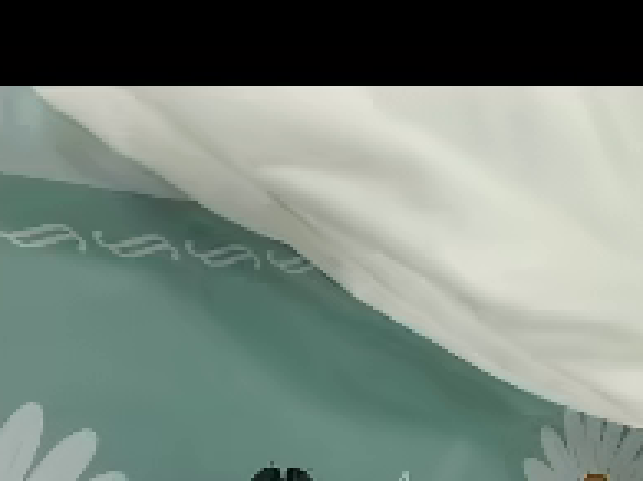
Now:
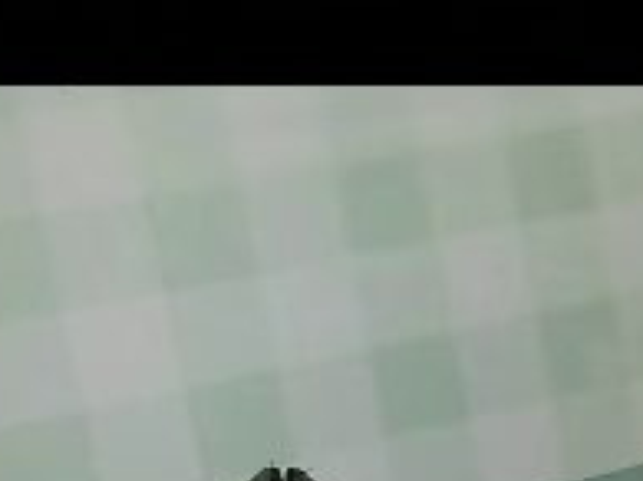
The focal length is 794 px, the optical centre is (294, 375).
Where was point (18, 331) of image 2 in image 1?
out of view
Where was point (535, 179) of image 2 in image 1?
out of view
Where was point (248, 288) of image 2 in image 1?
out of view
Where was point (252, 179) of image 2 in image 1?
out of view
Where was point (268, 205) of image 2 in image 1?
out of view
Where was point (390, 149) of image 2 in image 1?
out of view
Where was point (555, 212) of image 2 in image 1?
out of view
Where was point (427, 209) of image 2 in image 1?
out of view
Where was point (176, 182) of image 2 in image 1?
out of view
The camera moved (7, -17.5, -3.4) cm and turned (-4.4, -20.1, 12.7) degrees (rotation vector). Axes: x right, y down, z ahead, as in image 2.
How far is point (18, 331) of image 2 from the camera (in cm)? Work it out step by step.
In image 1: out of view, so can't triangulate
Estimated depth ≈ 29.9 cm
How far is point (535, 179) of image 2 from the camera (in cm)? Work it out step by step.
In image 1: out of view, so can't triangulate
Estimated depth ≈ 34.2 cm
